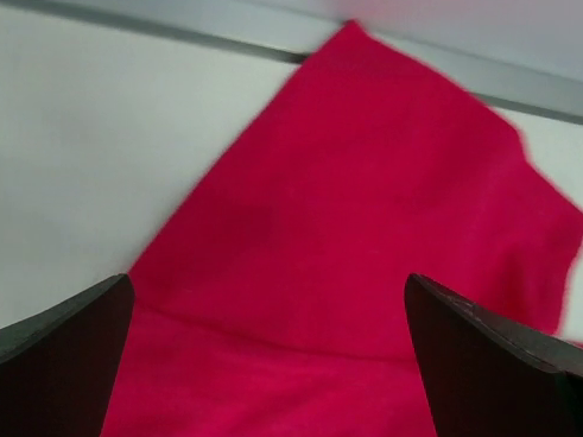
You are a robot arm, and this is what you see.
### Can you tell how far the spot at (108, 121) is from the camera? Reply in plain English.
21.0 cm from the camera.

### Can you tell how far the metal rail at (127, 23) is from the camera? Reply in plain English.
22.1 cm from the camera.

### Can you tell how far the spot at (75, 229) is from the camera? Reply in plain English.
20.4 cm from the camera.

